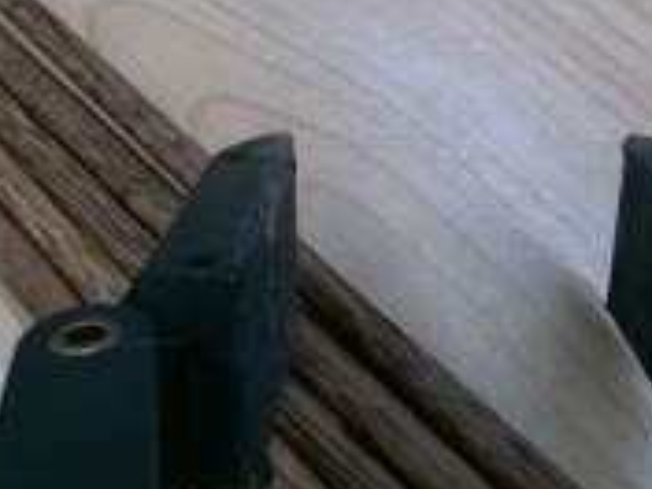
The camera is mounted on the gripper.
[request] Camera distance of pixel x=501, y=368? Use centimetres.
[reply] About 11.0 cm
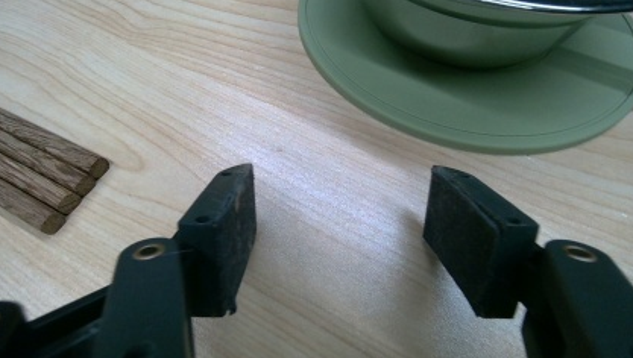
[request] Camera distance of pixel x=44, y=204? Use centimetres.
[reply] About 10.6 cm
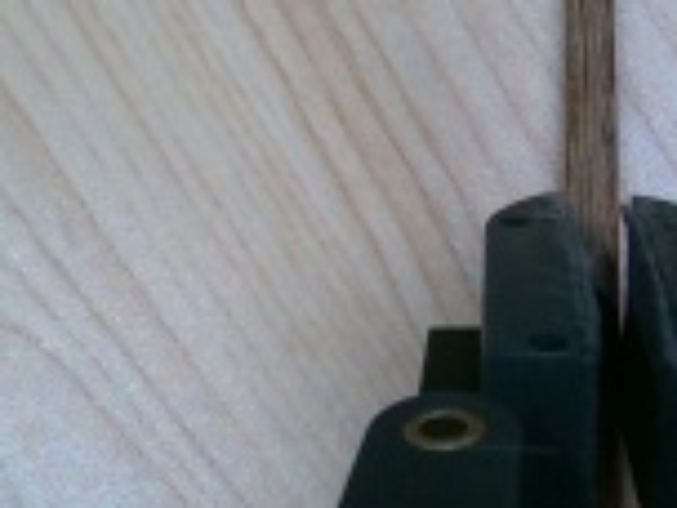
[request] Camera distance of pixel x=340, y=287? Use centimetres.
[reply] About 11.7 cm
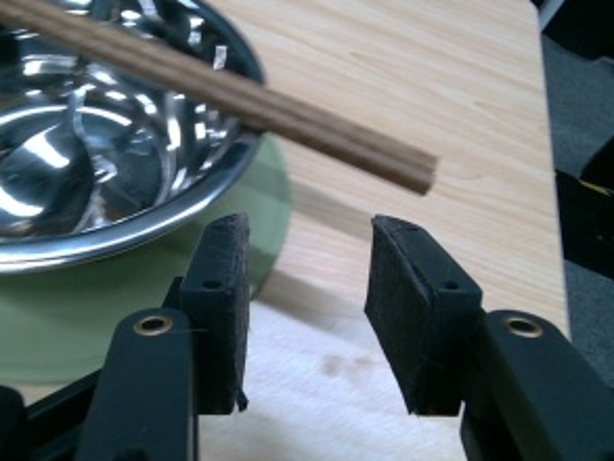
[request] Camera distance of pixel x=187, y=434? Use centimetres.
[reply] About 5.0 cm
